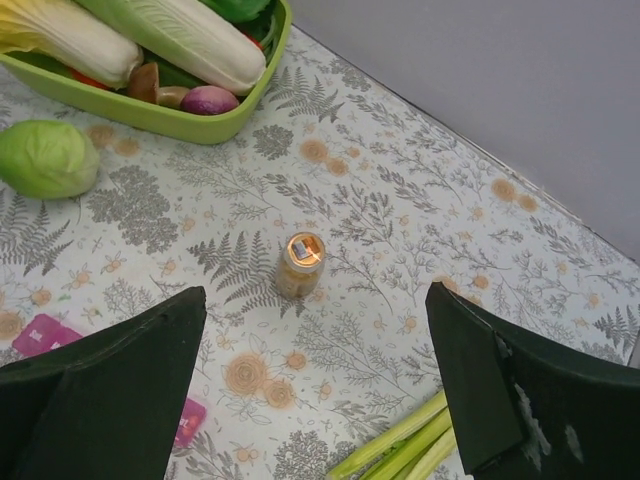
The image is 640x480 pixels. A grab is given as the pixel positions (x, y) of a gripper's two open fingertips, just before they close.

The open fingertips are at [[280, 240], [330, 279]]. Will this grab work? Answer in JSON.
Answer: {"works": true}

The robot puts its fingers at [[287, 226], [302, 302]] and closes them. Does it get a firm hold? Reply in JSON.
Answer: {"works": true}

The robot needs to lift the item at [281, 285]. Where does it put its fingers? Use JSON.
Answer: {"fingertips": [[272, 255], [331, 273]]}

